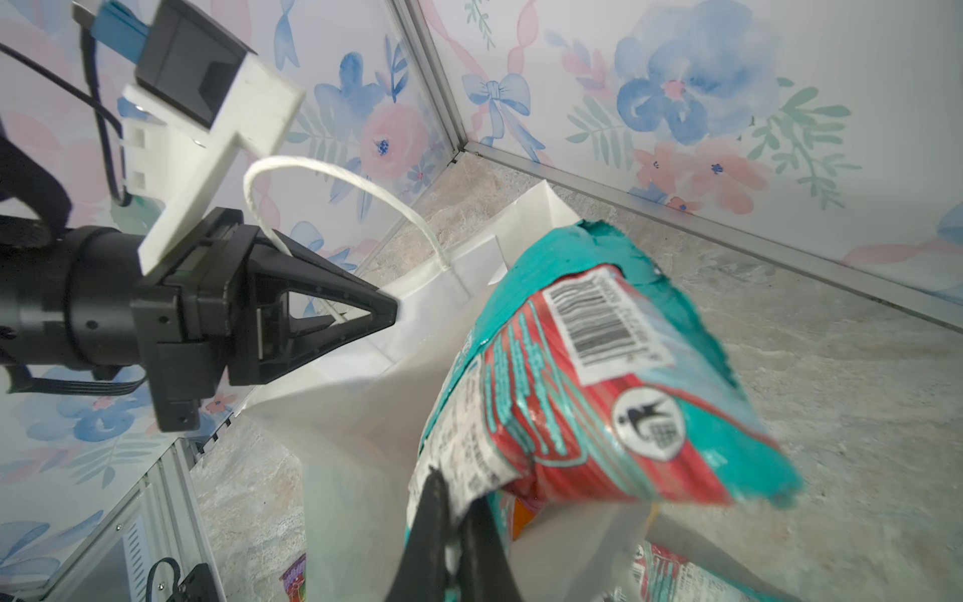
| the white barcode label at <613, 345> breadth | 1.8 cm. |
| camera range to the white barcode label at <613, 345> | 6.8 cm. |
